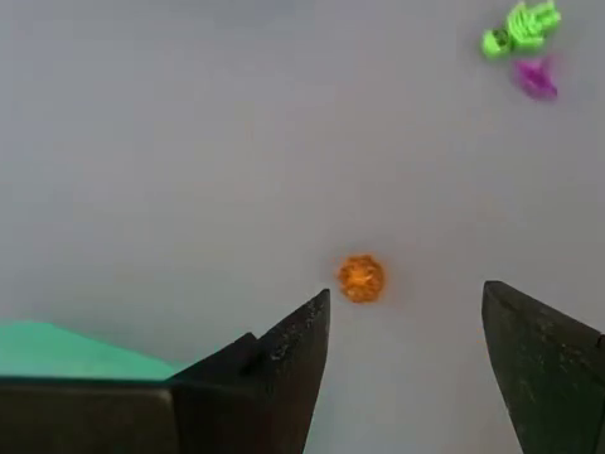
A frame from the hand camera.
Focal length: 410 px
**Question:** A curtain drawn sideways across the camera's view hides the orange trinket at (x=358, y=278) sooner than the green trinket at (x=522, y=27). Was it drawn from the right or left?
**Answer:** left

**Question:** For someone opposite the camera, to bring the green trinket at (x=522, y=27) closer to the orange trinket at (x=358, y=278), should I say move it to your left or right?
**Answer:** right

